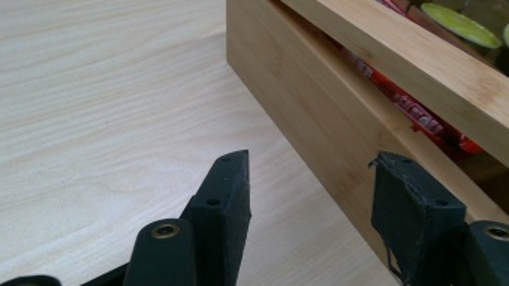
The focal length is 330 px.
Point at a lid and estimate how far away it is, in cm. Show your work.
Location: (457, 23)
Edge pixels: (421, 6), (500, 45)
Span in pixels = √((500 - 421)² + (45 - 6)²) = 88 px
Physical span ≈ 5.1 cm
Depth = focal length × physical span / span in pixels = 330 × 5.1 / 88 = 19.1 cm
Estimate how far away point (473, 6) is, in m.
0.225
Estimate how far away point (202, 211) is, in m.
0.073
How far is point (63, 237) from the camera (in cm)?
16.4
